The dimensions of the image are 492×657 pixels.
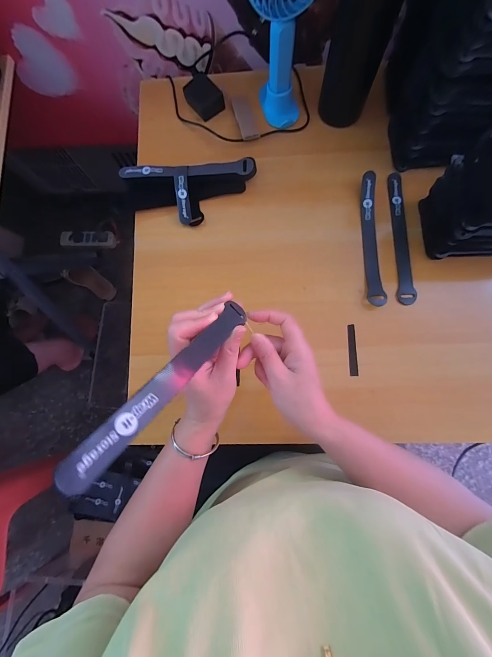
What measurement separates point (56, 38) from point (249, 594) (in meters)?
0.804

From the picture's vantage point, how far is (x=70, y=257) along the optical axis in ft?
3.382

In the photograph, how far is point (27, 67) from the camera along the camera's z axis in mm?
524

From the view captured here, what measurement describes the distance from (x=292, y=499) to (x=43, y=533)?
1.083m

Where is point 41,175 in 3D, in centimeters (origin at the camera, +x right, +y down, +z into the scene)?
(-70.6, -52.9, 95.1)

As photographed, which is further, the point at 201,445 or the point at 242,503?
the point at 201,445

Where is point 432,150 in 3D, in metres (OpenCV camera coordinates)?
(0.271, -0.258, 0.400)

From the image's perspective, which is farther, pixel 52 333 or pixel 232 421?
pixel 52 333

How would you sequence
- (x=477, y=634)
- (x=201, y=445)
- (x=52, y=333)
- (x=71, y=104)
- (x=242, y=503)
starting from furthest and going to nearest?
(x=52, y=333) > (x=71, y=104) > (x=201, y=445) > (x=242, y=503) > (x=477, y=634)

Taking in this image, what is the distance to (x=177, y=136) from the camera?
0.473m

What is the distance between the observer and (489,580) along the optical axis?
0.589 ft

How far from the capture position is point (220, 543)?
0.649 feet

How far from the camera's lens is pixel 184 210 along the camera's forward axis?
0.422m

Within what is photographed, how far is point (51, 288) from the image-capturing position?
998 millimetres

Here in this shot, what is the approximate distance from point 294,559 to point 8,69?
2.740 ft

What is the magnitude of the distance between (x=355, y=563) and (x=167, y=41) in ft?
2.434

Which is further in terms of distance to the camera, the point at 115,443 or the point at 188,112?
the point at 188,112

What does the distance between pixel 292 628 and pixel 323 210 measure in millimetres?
458

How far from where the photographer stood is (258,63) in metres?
0.502

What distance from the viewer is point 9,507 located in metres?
0.628

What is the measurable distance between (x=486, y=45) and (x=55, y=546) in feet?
4.737

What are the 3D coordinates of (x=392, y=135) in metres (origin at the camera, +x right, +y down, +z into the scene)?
(0.234, -0.308, 0.440)

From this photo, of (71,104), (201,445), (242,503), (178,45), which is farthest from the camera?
(71,104)
